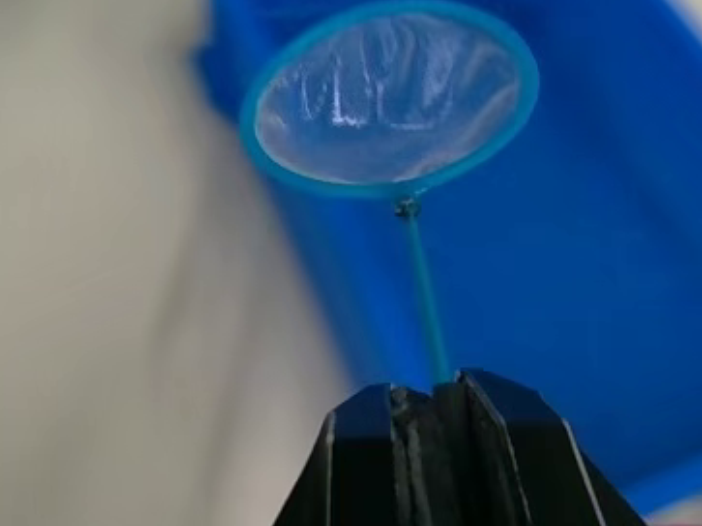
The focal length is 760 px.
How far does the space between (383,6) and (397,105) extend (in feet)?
0.088

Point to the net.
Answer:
[387,97]

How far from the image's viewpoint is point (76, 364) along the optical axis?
0.252m

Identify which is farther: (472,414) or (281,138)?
(281,138)

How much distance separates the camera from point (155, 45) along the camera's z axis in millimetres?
334

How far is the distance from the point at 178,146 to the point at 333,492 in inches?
10.26

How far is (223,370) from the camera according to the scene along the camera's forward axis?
25.9 cm

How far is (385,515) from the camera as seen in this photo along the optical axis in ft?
0.204

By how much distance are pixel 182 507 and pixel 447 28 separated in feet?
0.521

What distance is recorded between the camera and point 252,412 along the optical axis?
0.253 meters

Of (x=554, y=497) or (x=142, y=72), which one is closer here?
(x=554, y=497)

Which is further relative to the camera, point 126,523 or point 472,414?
point 126,523

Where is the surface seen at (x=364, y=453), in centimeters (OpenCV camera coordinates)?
(0.1, 1.8, 6.9)

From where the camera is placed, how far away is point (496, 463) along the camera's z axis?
67mm

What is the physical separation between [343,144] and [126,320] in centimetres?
11.2

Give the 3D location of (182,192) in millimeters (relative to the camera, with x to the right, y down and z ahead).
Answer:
(-64, -26, 297)

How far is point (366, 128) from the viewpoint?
0.199 metres

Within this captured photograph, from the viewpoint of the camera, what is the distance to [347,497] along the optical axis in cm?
6.4
